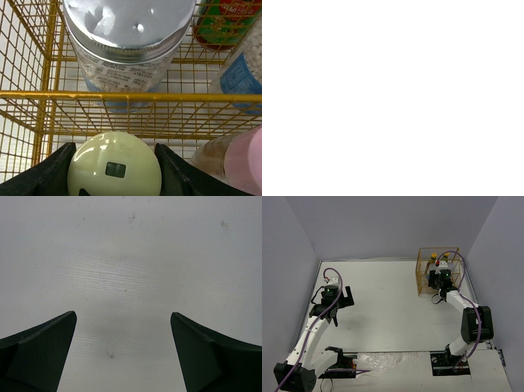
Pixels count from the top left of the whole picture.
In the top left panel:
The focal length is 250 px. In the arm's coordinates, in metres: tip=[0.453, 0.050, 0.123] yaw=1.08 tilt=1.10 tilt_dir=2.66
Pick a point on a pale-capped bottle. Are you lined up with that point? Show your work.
Pale-capped bottle: at (115, 181)
Where the gripper would land if lowered vertically: (114, 148)
Gap right in the image ≈ 0.002 m
Gap up in the image ≈ -0.018 m
Image right, in the arm's axes = (cos(yaw), sin(yaw)) = (cos(1.08), sin(1.08)) = (0.471, 0.882)
Image up, in the arm's axes = (-sin(yaw), cos(yaw)) = (-0.882, 0.471)
Move = gap right × image right + gap up × image up = 0.002 × (0.471, 0.882) + (-0.018) × (-0.882, 0.471) = (0.017, -0.007) m
Goal = tip + move = (0.453, 0.050) + (0.017, -0.007) = (0.470, 0.043) m
Length of the move = √(0.017² + (-0.007)²) = 0.018 m
Lined up (within 0.02 m)? 0.018 < 0.02, so yes
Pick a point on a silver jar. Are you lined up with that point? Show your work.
Silver jar: at (129, 2)
Where the gripper would land if lowered vertically: (114, 148)
Gap right in the image ≈ 0.008 m
Gap up in the image ≈ 0.051 m
Image right, in the arm's axes = (cos(yaw), sin(yaw)) = (cos(1.08), sin(1.08)) = (0.471, 0.882)
Image up, in the arm's axes = (-sin(yaw), cos(yaw)) = (-0.882, 0.471)
Move = gap right × image right + gap up × image up = 0.008 × (0.471, 0.882) + 0.051 × (-0.882, 0.471) = (-0.041, 0.031) m
Goal = tip + move = (0.453, 0.050) + (-0.041, 0.031) = (0.412, 0.081) m
Length of the move = √((-0.041)² + 0.031²) = 0.051 m
Lined up (within 0.02 m)? 0.051 ≥ 0.02, so no
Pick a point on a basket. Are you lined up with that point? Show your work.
Basket: at (3, 95)
Where the gripper would land if lowered vertically: (114, 148)
Gap right in the image ≈ -0.054 m
Gap up in the image ≈ 0.022 m
Image right, in the arm's axes = (cos(yaw), sin(yaw)) = (cos(1.08), sin(1.08)) = (0.471, 0.882)
Image up, in the arm's axes = (-sin(yaw), cos(yaw)) = (-0.882, 0.471)
Move = gap right × image right + gap up × image up = -0.054 × (0.471, 0.882) + 0.022 × (-0.882, 0.471) = (-0.045, -0.037) m
Goal = tip + move = (0.453, 0.050) + (-0.045, -0.037) = (0.408, 0.013) m
Length of the move = √((-0.045)² + (-0.037)²) = 0.058 m
Lined up (within 0.02 m)? 0.058 ≥ 0.02, so no
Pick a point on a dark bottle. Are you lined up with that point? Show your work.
Dark bottle: at (236, 8)
Where the gripper would land if lowered vertically: (114, 148)
Gap right in the image ≈ 0.090 m
Gap up in the image ≈ 0.105 m
Image right, in the arm's axes = (cos(yaw), sin(yaw)) = (cos(1.08), sin(1.08)) = (0.471, 0.882)
Image up, in the arm's axes = (-sin(yaw), cos(yaw)) = (-0.882, 0.471)
Move = gap right × image right + gap up × image up = 0.090 × (0.471, 0.882) + 0.105 × (-0.882, 0.471) = (-0.050, 0.129) m
Goal = tip + move = (0.453, 0.050) + (-0.050, 0.129) = (0.403, 0.179) m
Length of the move = √((-0.050)² + 0.129²) = 0.138 m
Lined up (within 0.02 m)? 0.138 ≥ 0.02, so no
